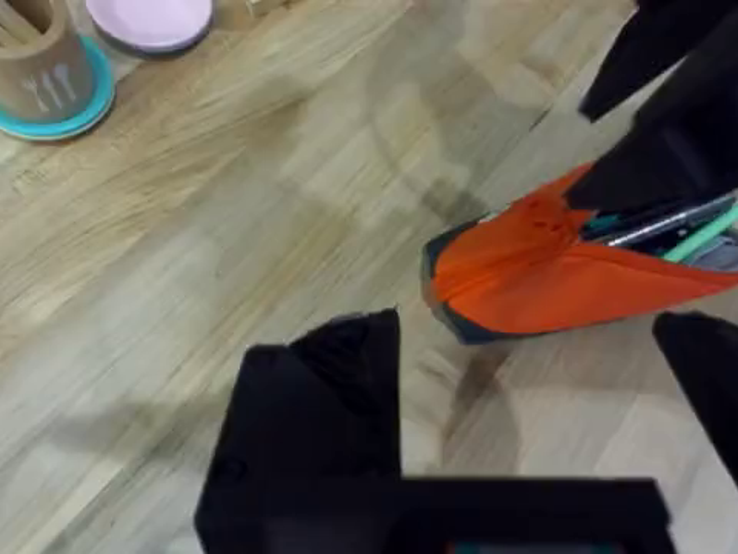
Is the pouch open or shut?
The pouch is open, with its contents showing.
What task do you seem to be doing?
handling a pencil case
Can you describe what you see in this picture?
Black gripper parts are around an open orange and dark pouch of pens on a light wooden surface, with a brown cup on a teal round base and a pink dish at the top left.
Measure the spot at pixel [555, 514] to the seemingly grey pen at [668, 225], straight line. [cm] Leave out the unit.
35.0
